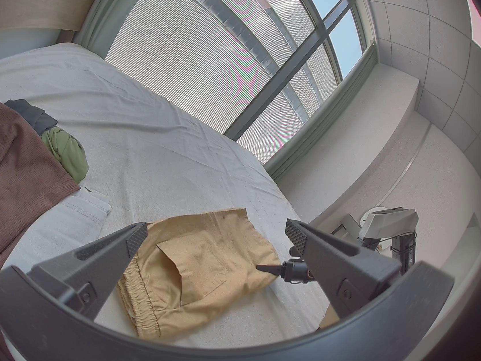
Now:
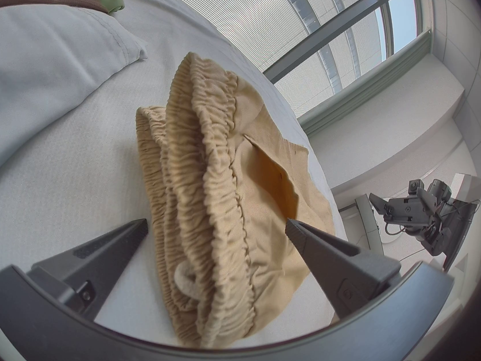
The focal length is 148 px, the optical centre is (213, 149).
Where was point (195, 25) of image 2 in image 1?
[150, 129]
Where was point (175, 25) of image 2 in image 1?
[130, 148]
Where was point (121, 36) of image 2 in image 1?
[94, 212]
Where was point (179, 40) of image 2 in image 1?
[133, 169]
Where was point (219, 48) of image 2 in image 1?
[172, 146]
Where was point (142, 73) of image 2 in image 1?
[112, 226]
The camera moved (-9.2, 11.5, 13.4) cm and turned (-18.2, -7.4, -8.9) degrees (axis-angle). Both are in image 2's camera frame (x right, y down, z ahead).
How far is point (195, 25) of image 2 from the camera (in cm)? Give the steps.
Match in image 1: (150, 129)
Lens distortion: too large to triangulate
Depth by eye ~ 39.1 cm
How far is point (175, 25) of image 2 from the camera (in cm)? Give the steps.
Match in image 1: (130, 148)
Lens distortion: too large to triangulate
Depth by eye ~ 27.3 cm
